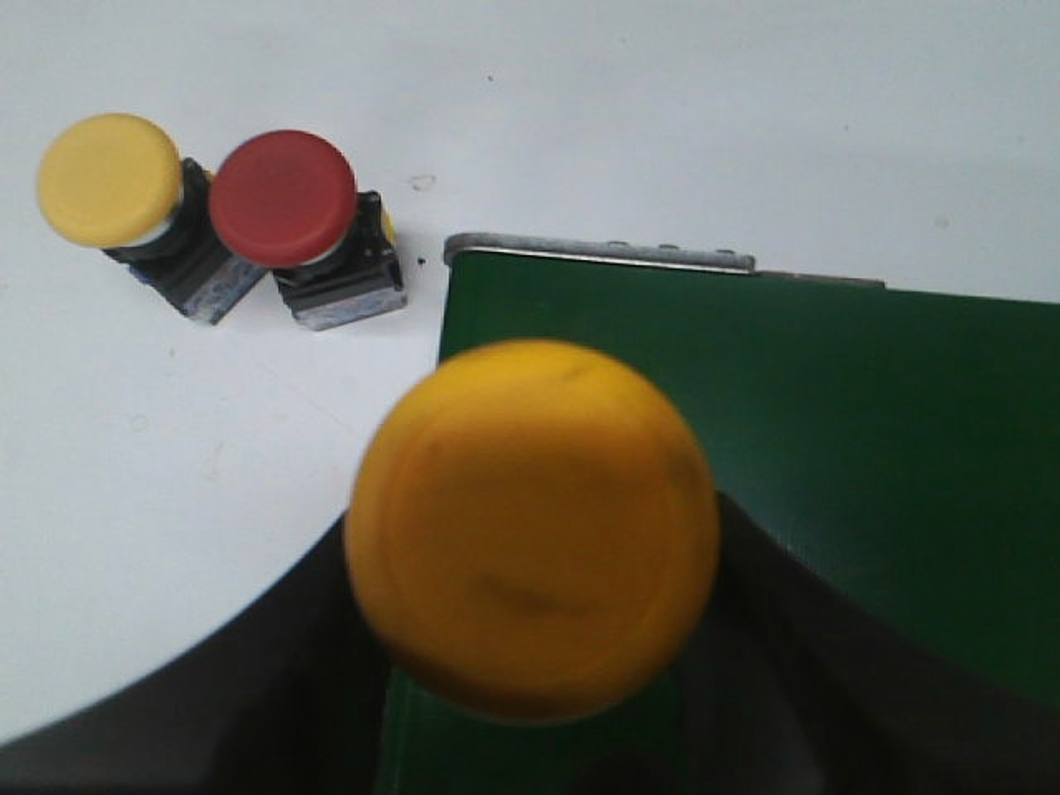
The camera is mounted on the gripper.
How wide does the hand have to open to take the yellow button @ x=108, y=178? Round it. About 4 cm.
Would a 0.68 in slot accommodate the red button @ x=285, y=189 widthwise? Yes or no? No
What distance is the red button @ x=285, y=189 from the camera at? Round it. 21 cm, roughly.
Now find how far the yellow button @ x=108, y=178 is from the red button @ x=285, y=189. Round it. Around 5 cm.
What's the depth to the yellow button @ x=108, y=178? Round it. 21 cm.
